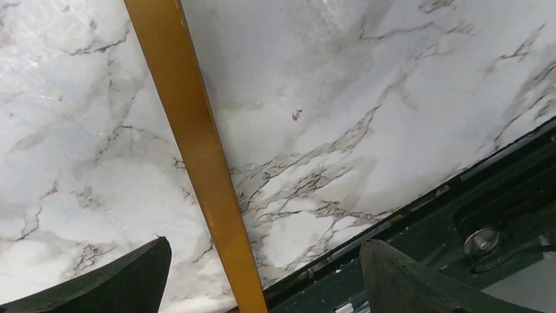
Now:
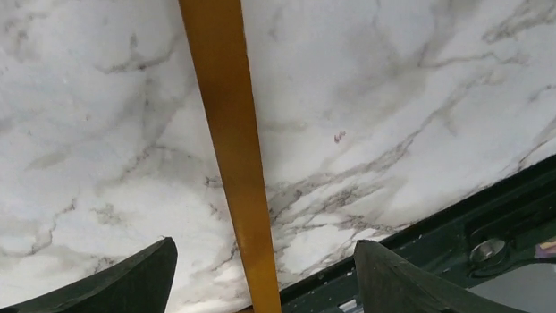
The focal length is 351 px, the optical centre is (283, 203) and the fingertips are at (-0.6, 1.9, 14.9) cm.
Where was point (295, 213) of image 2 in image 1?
[267, 197]
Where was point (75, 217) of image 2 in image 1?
[58, 200]
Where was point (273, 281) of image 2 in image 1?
[256, 276]
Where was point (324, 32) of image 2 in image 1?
[262, 9]
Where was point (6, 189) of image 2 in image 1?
out of view
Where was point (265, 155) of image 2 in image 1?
[227, 137]
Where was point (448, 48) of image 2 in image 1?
[387, 20]
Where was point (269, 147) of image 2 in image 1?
[230, 126]
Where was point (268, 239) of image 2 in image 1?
[241, 228]
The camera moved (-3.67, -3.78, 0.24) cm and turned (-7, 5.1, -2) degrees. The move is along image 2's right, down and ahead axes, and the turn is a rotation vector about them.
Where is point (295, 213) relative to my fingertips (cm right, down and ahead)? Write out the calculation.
Match in image 1: (267, 197)
Lens distortion: small
Corrected for the turn = (267, 197) rotated by (7, -5.1, 2) degrees = (236, 152)
Parallax in y = 152 - 213 = -61 px
Pixels from centre = 152 - 203 = -51 px
Depth = (focal length * move down - pixels from centre * move ahead) / parallax = (351 * (-3.78) - (-51) * 0.24) / (-61) = (-1326.78 - (-12.24)) / (-61) = -1314.54 / (-61) = 21.5 cm
Right of the camera = (x - centre x) * depth / focal length = (295 - 283) * 21.5 / 351 = 0.7 cm
Down from the camera = (y - centre y) * depth / focal length = (213 - 203) * 21.5 / 351 = 0.6 cm
Offset = (right, down, depth) - fingertips = (0.7, 0.6, 21.5) - (-0.6, 1.9, 14.9) = (1.3, -1.3, 6.6) cm
Is that point where the fingertips would close? no
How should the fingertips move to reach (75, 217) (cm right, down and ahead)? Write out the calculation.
Match in image 1: (58, 200)
Lens distortion: small
Corrected for the turn = (58, 200) rotated by (7, -5.1, 2) degrees = (9, 146)
Parallax in y = 146 - 217 = -71 px
Pixels from centre = 146 - 203 = -57 px
Depth = (focal length * move down - pixels from centre * move ahead) / parallax = (351 * (-3.78) - (-57) * 0.24) / (-71) = (-1326.78 - (-13.68)) / (-71) = -1313.1 / (-71) = 18.5 cm
Right of the camera = (x - centre x) * depth / focal length = (75 - 283) * 18.5 / 351 = -11.0 cm
Down from the camera = (y - centre y) * depth / focal length = (217 - 203) * 18.5 / 351 = 0.7 cm
Offset = (right, down, depth) - fingertips = (-11.0, 0.7, 18.5) - (-0.6, 1.9, 14.9) = (-10.4, -1.2, 3.6) cm
Is that point where the fingertips would close? no
